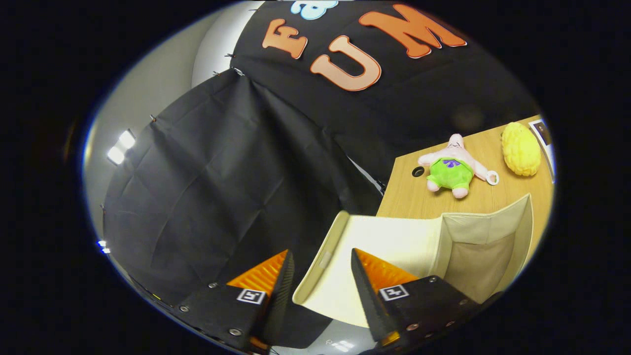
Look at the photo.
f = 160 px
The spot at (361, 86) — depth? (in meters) 0.633
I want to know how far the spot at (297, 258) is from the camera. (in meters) 0.776
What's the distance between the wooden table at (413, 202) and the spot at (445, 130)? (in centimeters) 46.5
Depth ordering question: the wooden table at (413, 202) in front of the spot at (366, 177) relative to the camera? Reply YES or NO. YES
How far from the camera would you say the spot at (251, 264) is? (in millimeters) 672
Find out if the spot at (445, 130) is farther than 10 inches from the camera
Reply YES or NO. YES
